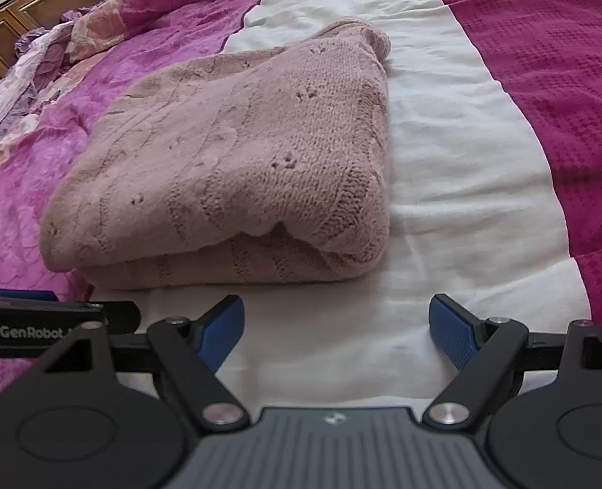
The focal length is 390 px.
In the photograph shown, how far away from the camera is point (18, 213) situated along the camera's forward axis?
1.114 feet

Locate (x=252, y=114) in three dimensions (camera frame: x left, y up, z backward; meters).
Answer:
(0.026, 0.065, -0.187)

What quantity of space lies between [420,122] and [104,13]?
2.927 ft

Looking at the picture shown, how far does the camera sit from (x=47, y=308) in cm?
14.5

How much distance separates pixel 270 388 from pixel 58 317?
0.099m

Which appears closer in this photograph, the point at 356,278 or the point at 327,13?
the point at 356,278

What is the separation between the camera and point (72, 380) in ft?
0.205

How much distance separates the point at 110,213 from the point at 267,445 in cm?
16.8

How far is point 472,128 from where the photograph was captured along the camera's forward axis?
0.205 metres

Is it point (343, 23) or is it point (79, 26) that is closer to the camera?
point (343, 23)

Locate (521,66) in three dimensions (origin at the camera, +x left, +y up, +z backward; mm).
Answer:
(-169, 136, -240)

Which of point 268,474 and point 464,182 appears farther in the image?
point 464,182

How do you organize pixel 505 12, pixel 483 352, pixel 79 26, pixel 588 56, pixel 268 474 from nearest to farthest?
pixel 268 474, pixel 483 352, pixel 588 56, pixel 505 12, pixel 79 26

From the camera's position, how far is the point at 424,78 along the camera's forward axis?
0.848 feet

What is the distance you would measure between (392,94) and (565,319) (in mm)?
193

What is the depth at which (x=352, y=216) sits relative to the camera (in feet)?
0.494

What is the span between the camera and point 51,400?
56mm

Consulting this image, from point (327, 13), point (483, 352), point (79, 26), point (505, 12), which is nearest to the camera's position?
point (483, 352)

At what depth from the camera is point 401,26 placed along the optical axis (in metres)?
0.335

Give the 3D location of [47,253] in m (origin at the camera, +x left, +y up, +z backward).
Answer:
(0.161, -0.009, -0.207)

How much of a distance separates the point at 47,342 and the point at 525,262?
0.219 m

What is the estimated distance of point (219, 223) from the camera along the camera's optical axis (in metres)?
0.159

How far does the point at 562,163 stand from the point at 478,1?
26.0 centimetres
